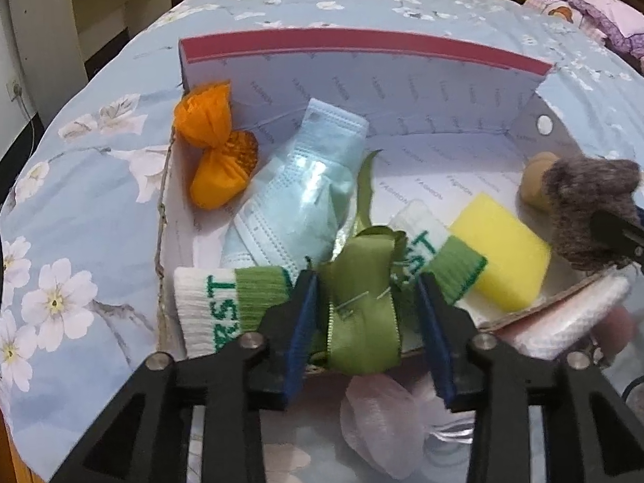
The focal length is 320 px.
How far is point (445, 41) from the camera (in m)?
0.191
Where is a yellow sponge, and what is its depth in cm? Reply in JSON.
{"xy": [517, 257], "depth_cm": 17.1}
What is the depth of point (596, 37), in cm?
92.9
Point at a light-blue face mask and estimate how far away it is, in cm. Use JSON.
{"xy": [289, 219], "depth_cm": 15.6}
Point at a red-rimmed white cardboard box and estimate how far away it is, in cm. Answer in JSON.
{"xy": [456, 114], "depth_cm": 25.4}
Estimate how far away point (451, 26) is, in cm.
57.3
